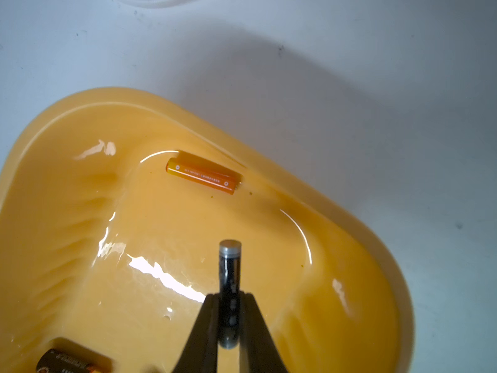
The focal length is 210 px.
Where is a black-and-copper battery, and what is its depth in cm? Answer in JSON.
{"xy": [229, 271], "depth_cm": 8.2}
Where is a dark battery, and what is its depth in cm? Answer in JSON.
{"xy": [53, 359], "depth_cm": 14.9}
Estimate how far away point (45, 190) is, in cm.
8.9
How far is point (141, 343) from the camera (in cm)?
15.2
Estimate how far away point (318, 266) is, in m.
0.134
